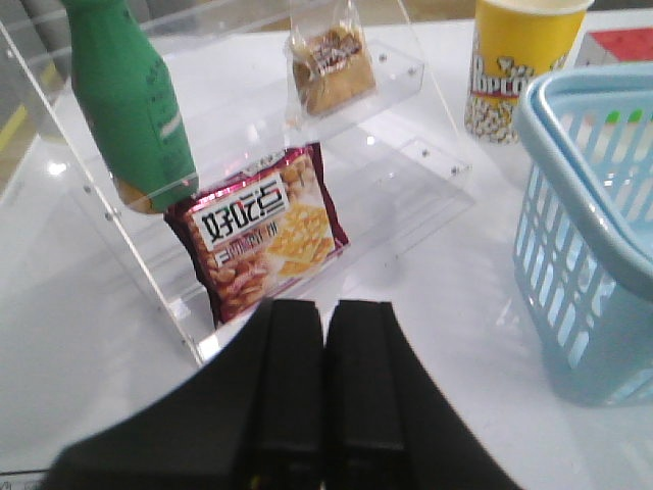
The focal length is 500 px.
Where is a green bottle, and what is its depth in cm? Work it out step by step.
Pixel: (123, 91)
Endpoints: (85, 115), (172, 86)
Apparent size = √((172 − 85)² + (115 − 86)²) = 92 px
True size ≈ 6.3 cm
Depth = focal length × true size / apparent size = 500 × 6.3 / 92 = 34.2 cm
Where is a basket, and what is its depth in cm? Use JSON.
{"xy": [584, 240], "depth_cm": 28.5}
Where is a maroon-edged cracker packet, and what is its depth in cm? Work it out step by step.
Pixel: (257, 232)
Endpoints: (194, 266), (329, 196)
Apparent size = √((329 − 194)² + (266 − 196)²) = 152 px
True size ≈ 13.5 cm
Depth = focal length × true size / apparent size = 500 × 13.5 / 152 = 44.4 cm
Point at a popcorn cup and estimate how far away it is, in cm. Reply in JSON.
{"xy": [524, 38], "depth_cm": 51.6}
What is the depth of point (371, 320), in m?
0.105
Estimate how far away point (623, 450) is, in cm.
36.3
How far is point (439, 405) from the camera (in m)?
0.080
